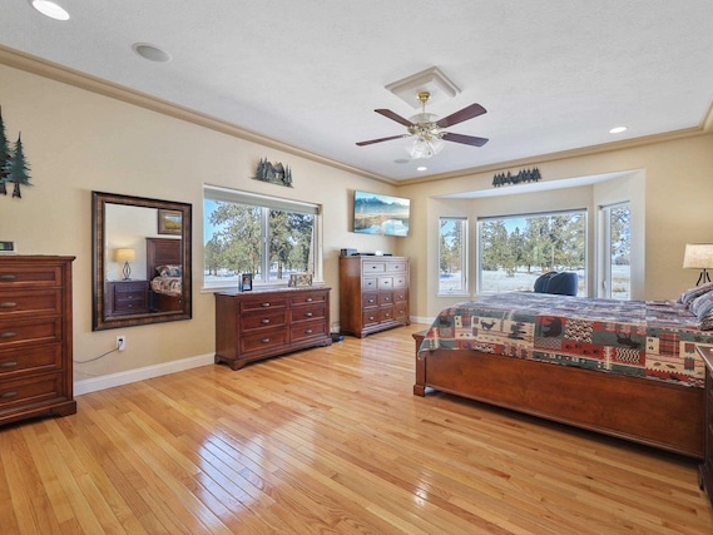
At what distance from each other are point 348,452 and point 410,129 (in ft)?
8.03

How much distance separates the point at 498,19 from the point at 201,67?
220 cm

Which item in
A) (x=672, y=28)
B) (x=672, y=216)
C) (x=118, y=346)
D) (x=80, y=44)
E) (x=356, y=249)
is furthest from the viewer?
(x=356, y=249)

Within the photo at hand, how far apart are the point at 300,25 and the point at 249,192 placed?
7.77 feet

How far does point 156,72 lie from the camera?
9.53 ft

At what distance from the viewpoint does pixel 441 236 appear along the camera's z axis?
6.48 meters

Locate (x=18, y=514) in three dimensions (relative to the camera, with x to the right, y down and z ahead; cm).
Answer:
(-154, 113, 168)

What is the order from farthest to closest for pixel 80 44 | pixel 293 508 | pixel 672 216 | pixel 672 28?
pixel 672 216, pixel 80 44, pixel 672 28, pixel 293 508

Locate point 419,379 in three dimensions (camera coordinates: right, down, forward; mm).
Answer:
(551, 970, 2994)

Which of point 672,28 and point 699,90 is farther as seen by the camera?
point 699,90

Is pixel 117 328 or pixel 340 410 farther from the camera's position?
pixel 117 328

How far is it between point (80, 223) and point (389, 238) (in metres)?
4.58

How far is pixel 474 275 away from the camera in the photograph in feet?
21.0

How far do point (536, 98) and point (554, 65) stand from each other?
543mm

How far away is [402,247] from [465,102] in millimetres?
3611

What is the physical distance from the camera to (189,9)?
85.0 inches

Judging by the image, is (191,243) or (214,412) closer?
(214,412)

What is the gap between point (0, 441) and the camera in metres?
2.35

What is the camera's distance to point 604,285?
4.99 meters

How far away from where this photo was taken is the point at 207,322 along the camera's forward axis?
3.98 metres

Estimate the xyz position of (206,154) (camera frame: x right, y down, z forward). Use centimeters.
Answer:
(-164, -124, 392)

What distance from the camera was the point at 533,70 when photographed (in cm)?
269

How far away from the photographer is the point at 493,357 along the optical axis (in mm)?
2624
